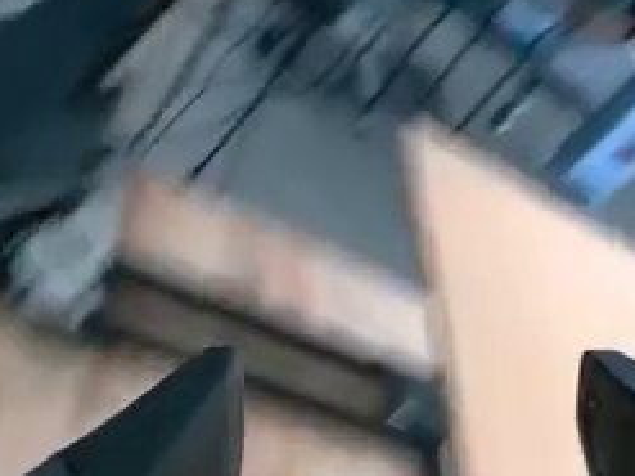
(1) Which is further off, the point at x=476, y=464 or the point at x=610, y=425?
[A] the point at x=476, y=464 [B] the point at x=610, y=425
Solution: A
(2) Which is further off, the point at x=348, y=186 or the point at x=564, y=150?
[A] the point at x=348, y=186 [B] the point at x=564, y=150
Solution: B
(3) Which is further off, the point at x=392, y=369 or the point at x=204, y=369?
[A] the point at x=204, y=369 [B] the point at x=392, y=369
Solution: B
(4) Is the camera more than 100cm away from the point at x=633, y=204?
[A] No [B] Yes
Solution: B
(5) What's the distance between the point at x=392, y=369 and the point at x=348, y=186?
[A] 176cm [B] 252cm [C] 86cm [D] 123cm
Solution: A
